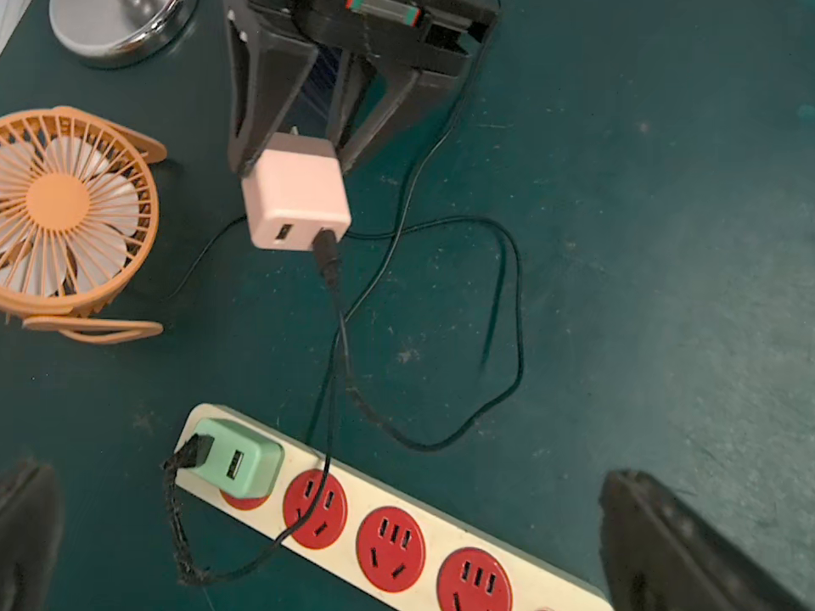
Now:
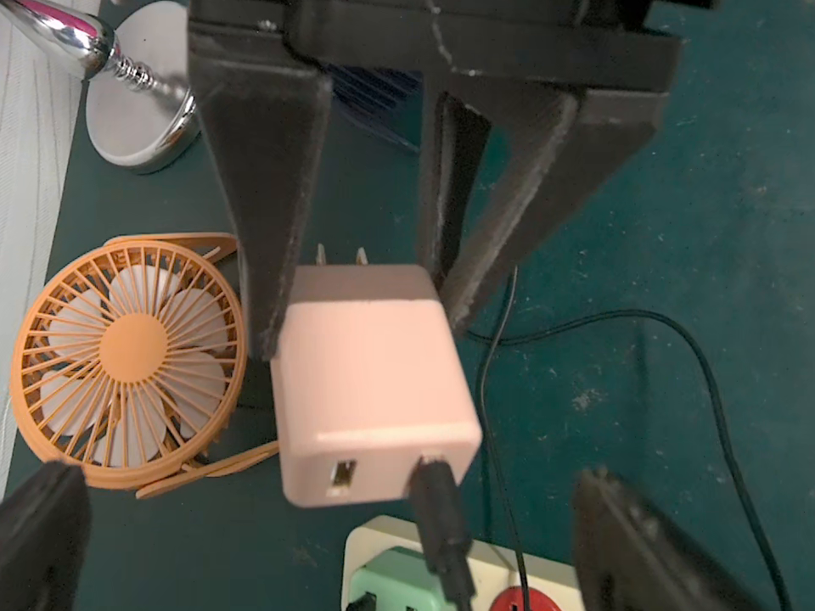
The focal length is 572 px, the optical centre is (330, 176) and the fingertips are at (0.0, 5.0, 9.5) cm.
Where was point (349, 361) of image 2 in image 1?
[292, 179]
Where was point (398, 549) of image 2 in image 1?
[235, 423]
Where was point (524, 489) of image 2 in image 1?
[344, 409]
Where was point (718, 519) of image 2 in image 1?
[470, 458]
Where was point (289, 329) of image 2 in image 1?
[263, 160]
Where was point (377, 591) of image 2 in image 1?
[216, 434]
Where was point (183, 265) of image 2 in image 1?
[118, 153]
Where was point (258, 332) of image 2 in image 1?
[246, 161]
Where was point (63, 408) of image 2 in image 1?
out of view
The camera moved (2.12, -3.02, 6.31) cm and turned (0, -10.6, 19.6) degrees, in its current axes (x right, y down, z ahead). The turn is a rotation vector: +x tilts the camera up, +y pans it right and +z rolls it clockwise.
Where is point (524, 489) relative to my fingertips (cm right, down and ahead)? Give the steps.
In image 1: (344, 409)
Lens distortion: small
Without the rotation = (344, 409) rotated by (0, 10.6, -19.6) degrees = (531, 380)
Shift in y = 380 - 489 = -109 px
Pixels from centre = 380 - 176 = 204 px
Depth = (focal length × move down - pixels from centre × move ahead) / shift = (572 × (-3.02) - 204 × 6.31) / (-109) = (-1727.44 - 1287.24) / (-109) = -3014.68 / (-109) = 27.7 cm
Right of the camera ≈ 9.4 cm
Down from the camera ≈ 14.2 cm
Offset = (right, down, depth) - fingertips = (9.4, 14.2, 27.7) - (0.0, 5.0, 9.5) = (9.4, 9.2, 18.2) cm
If I closed now, would that point be between the fingertips? no
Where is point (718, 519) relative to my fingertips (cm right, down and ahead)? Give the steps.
In image 1: (470, 458)
Lens distortion: small
Without the rotation = (470, 458) rotated by (0, 10.6, -19.6) degrees = (684, 394)
Shift in y = 394 - 519 = -125 px
Pixels from centre = 394 - 176 = 218 px
Depth = (focal length × move down - pixels from centre × move ahead) / shift = (572 × (-3.02) - 218 × 6.31) / (-125) = (-1727.44 - 1375.58) / (-125) = -3103.02 / (-125) = 24.8 cm
Right of the camera ≈ 16.9 cm
Down from the camera ≈ 13.9 cm
Offset = (right, down, depth) - fingertips = (16.9, 13.9, 24.8) - (0.0, 5.0, 9.5) = (16.9, 8.9, 15.3) cm
If I closed now, would that point be between the fingertips? no
